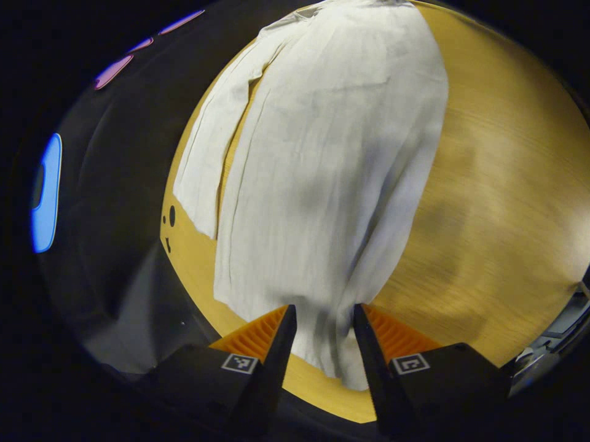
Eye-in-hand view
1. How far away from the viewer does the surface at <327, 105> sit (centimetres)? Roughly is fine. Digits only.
14
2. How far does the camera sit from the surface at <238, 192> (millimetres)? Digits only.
205
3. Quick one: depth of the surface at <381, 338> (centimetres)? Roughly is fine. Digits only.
8
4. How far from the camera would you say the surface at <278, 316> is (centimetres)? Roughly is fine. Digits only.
12
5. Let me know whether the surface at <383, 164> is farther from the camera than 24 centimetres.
no
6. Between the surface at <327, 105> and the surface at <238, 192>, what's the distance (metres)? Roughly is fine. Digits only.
0.13
